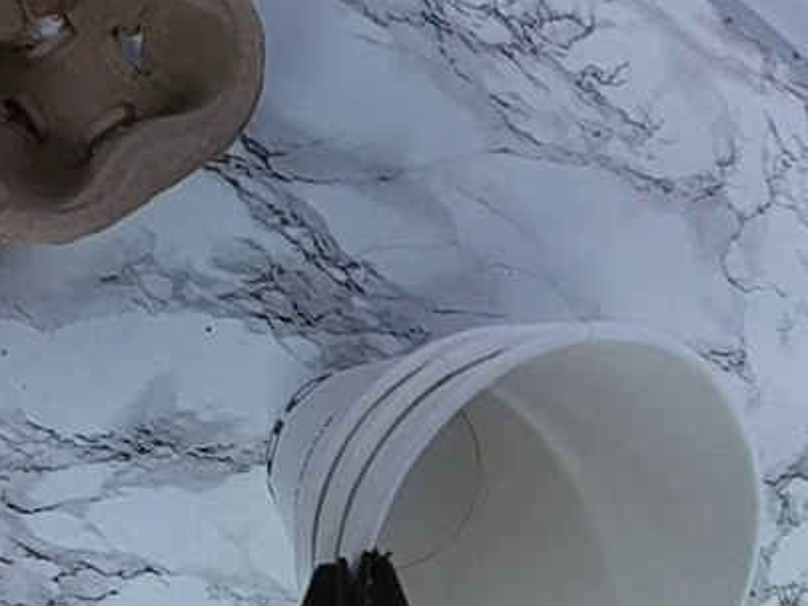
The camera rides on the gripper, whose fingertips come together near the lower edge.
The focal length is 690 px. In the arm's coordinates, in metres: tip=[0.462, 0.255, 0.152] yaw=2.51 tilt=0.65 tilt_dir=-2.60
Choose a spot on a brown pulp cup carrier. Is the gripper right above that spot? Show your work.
Brown pulp cup carrier: pixel (66, 60)
Spot straight below the gripper: (230, 452)
Error right in the picture: about -0.062 m
Error up in the picture: about 0.133 m
Picture right, in the arm's axes = (cos(yaw), sin(yaw)) = (cos(2.51), sin(2.51)) = (-0.807, 0.590)
Picture up, in the arm's axes = (-sin(yaw), cos(yaw)) = (-0.590, -0.807)
Move = error right * picture right + error up * picture up = -0.062 * (-0.807, 0.590) + 0.133 * (-0.590, -0.807) = (-0.028, -0.144) m
Goal = tip + move = (0.462, 0.255) + (-0.028, -0.144) = (0.434, 0.111) m
Distance to move = sqrt((-0.028)^2 + (-0.144)^2) = 0.147 m
Lined up (within 0.02 m)? 0.147 >= 0.02, so no
